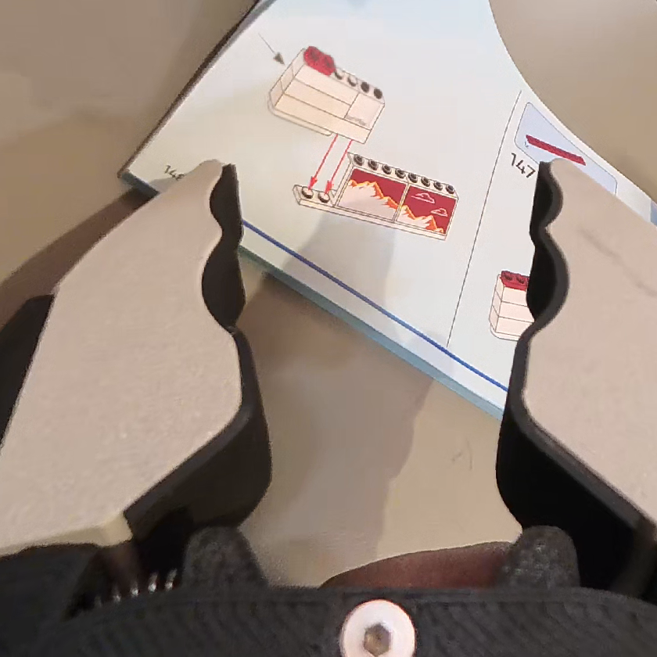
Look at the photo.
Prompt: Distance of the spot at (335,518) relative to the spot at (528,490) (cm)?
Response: ~8.9 centimetres

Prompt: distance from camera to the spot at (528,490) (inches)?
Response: ~3.0 inches

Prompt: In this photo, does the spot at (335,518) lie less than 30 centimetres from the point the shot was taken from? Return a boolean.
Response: True

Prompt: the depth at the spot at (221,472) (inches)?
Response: ~3.0 inches

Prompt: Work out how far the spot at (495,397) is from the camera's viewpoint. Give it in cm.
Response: ~18.6 centimetres

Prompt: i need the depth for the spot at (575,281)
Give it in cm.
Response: ~8.9 centimetres

